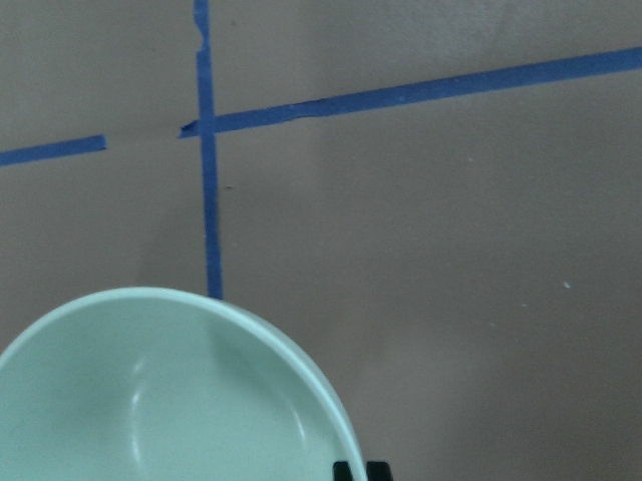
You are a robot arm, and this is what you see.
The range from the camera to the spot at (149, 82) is 28.4cm.
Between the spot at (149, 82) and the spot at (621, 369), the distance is 29.5cm.
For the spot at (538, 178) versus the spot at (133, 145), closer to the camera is the spot at (538, 178).
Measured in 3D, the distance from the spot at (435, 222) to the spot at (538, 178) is 5.2cm.
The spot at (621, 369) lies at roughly 20.8cm from the camera.
